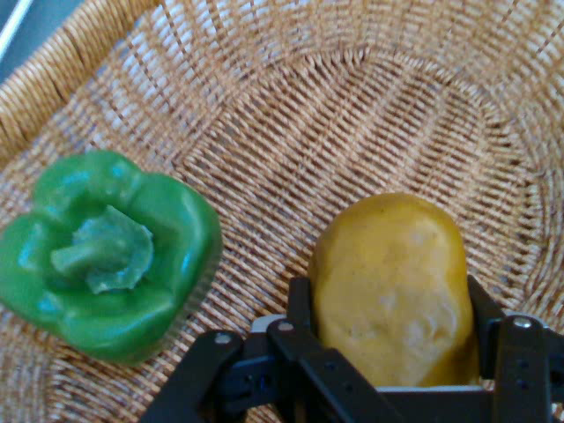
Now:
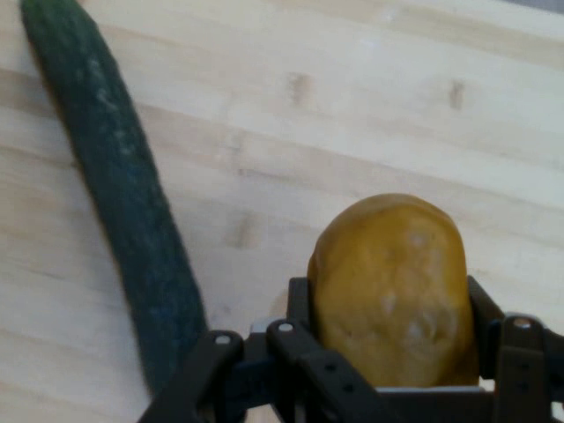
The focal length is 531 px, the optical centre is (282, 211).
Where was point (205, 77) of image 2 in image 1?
out of view
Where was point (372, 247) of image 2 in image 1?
moved
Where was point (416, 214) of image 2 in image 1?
moved
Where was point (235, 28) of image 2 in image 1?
out of view
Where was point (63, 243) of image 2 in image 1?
out of view
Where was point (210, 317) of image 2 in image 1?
out of view
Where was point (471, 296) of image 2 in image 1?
on the gripper
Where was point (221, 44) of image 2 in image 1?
out of view
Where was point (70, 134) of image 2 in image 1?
out of view
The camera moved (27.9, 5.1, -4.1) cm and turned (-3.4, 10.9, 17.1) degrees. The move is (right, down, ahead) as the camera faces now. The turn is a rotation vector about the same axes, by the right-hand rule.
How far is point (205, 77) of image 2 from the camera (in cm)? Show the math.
Same point in image 1: out of view, so can't triangulate
Depth ≈ 32.6 cm
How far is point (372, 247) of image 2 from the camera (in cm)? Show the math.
Same point in image 1: it moved, so can't triangulate
Depth ≈ 15.8 cm
